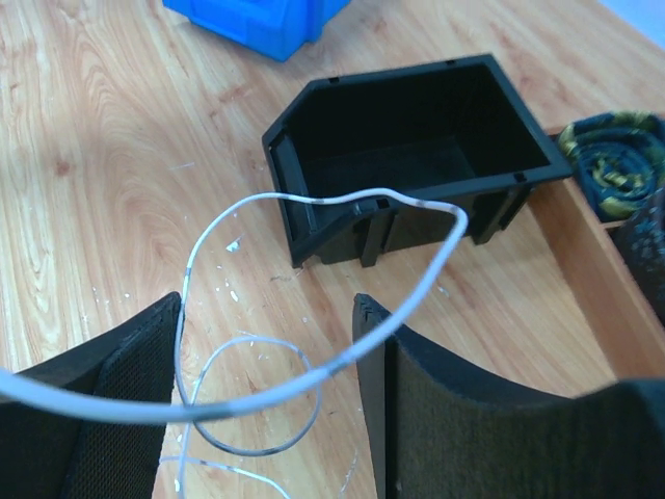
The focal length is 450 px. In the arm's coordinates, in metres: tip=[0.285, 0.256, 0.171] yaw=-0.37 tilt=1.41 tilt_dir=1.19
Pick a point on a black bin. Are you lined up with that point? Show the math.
Black bin: at (424, 130)
Going straight down, the gripper lands at: (275, 406)
Gap right in the image ≈ 0.124 m
Gap up in the image ≈ 0.220 m
Image right, in the arm's axes = (cos(yaw), sin(yaw)) = (cos(-0.37), sin(-0.37)) = (0.932, -0.362)
Image up, in the arm's axes = (-sin(yaw), cos(yaw)) = (0.362, 0.932)
Move = gap right × image right + gap up × image up = 0.124 × (0.932, -0.362) + 0.220 × (0.362, 0.932) = (0.195, 0.160) m
Goal = tip + move = (0.285, 0.256) + (0.195, 0.160) = (0.480, 0.416) m
Distance to move = √(0.195² + 0.160²) = 0.252 m
Lined up (within 0.02 m)? 0.252 ≥ 0.02, so no
